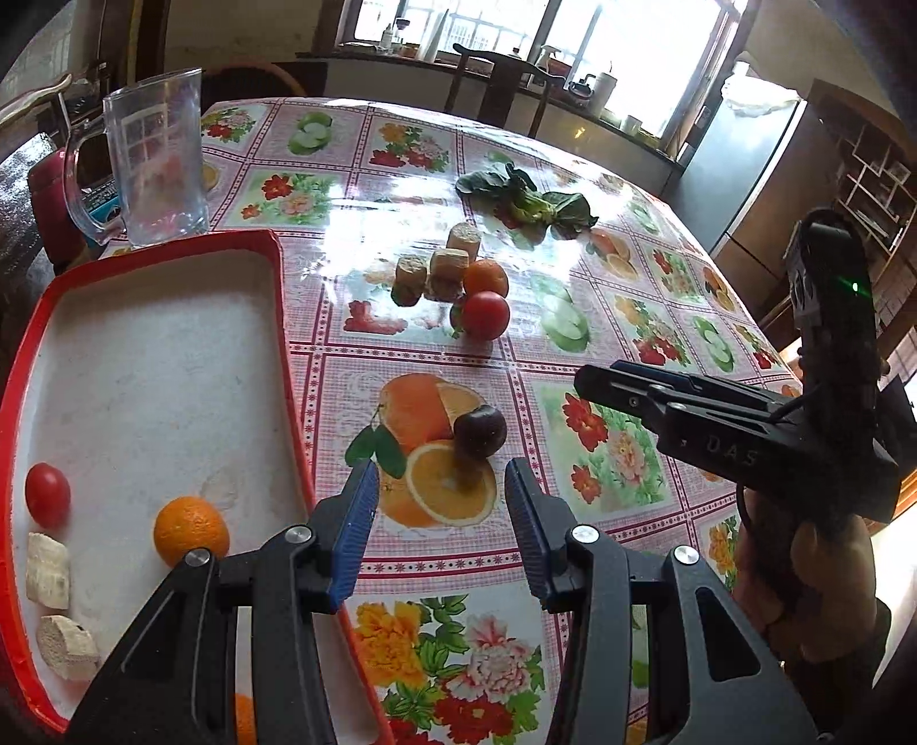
Operator: To bring the red-rimmed white tray at pixel (148, 384) to the middle of the view, should the viewport pan left or right?
A) left B) right
Robot: A
Operator: If the robot must leave behind whichever item appears nearer the bottom of the photo, which of the dark round fruit at pixel (479, 430) or the orange at pixel (485, 275) does it take?
A) the dark round fruit B) the orange
Robot: B
Operator: If the gripper ignored the item closer to the image's top edge, which of the dark round fruit at pixel (479, 430) or the orange at pixel (485, 275) would it pick?
A) the orange B) the dark round fruit
Robot: B
